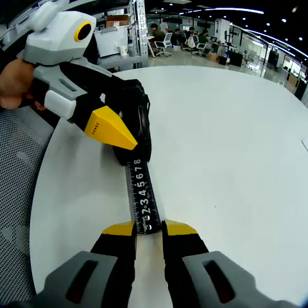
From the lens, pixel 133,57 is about 77.1 centimeters away.
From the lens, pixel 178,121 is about 21.9 centimeters away.
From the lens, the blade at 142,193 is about 13.0 centimeters away.
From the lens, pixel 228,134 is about 19.8 centimeters away.
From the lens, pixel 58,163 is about 17.3 centimeters away.
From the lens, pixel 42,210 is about 12.5 centimeters away.
